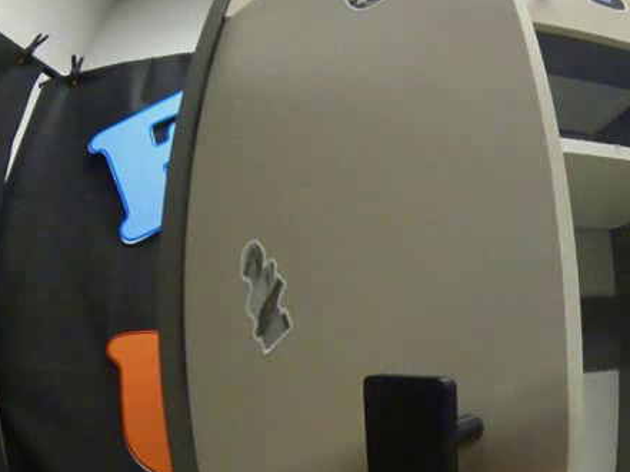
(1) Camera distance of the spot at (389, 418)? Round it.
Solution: 11 cm
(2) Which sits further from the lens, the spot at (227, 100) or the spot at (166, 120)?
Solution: the spot at (166, 120)
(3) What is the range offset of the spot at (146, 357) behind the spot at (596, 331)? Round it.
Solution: 29 cm
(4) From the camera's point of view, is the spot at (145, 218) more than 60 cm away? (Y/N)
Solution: Y
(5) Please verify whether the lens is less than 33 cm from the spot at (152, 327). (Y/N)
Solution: N
